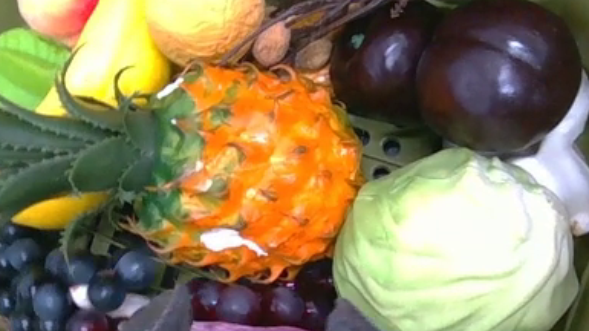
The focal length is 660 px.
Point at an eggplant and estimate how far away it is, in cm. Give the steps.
Position in the image: (499, 69)
Opposite edges: (466, 145), (533, 3)
Apparent span = √((533 − 466)² + (145 − 3)²) = 157 px
Real span ≈ 5.8 cm
Distance from the camera = focal length × real span / apparent span = 660 × 5.8 / 157 = 24.4 cm
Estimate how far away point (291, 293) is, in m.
0.29
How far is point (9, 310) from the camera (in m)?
0.36
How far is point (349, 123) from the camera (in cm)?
31.0
